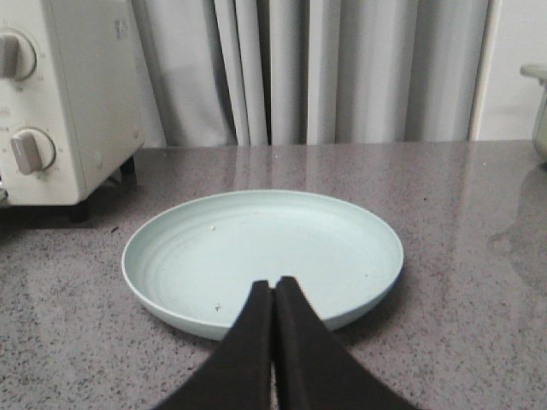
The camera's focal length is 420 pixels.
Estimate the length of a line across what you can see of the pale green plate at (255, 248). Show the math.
True size: about 19.2 cm
Edge pixels: (123, 275), (402, 250)
Size in the image = sqrt((402 - 123)^2 + (275 - 250)^2) = 280 px
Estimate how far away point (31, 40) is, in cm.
32.9
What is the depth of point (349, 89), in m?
0.687
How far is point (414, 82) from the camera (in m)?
0.689
